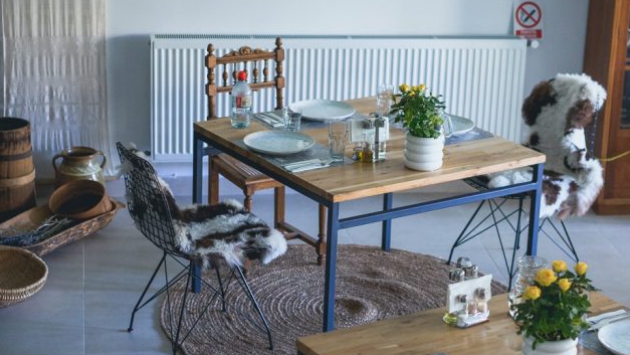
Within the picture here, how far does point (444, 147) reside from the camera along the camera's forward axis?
433cm

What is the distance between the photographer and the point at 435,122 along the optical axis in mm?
3924

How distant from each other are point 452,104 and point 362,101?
1338mm

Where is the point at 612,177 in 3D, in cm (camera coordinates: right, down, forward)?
(165, 0, 588)

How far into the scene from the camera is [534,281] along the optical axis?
9.00 ft

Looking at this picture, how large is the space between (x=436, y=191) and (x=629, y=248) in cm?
133

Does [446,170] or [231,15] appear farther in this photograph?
[231,15]

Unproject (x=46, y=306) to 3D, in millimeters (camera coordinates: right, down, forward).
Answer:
(-1132, 545, 4628)

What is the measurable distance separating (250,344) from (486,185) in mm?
1213

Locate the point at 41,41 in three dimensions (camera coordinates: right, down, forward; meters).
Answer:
(-1.41, -0.70, 5.69)

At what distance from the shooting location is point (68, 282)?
488cm

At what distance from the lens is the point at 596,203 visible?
5.94 m

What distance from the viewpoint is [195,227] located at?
4123mm

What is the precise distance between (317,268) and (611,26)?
6.85 feet

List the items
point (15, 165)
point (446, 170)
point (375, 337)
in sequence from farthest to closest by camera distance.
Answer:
point (15, 165) → point (446, 170) → point (375, 337)

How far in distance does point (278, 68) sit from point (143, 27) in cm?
96

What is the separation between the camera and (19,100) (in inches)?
227

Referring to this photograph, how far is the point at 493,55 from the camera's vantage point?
6.09 m

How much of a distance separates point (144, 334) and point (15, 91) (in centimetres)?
192

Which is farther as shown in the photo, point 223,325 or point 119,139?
point 119,139

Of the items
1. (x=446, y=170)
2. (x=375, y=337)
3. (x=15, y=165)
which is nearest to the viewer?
(x=375, y=337)

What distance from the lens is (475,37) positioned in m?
6.11

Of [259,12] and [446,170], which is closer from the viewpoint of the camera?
[446,170]
